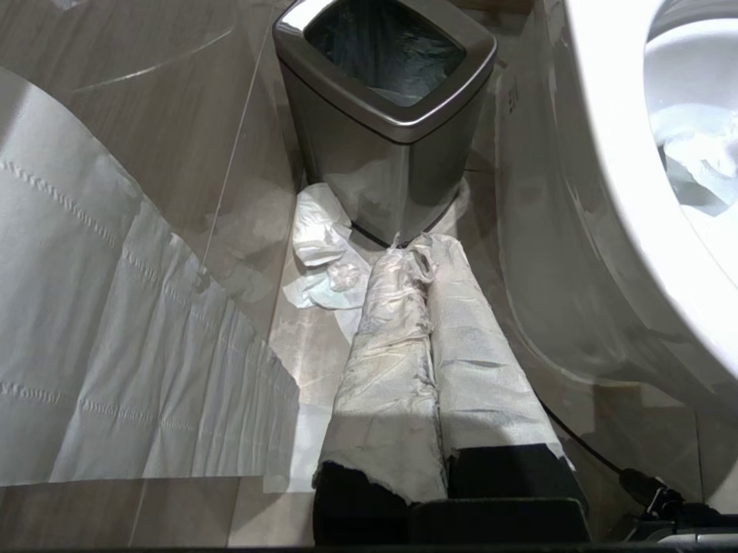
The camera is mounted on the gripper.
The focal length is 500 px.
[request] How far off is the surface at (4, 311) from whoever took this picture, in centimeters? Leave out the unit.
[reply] 12.2
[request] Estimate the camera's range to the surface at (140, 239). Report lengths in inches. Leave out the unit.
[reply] 7.0
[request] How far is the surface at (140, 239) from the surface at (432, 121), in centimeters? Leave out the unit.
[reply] 38.9
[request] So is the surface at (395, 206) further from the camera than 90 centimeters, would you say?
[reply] No
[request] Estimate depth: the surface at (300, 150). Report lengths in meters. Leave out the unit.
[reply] 0.690
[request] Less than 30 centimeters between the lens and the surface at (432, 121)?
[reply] No
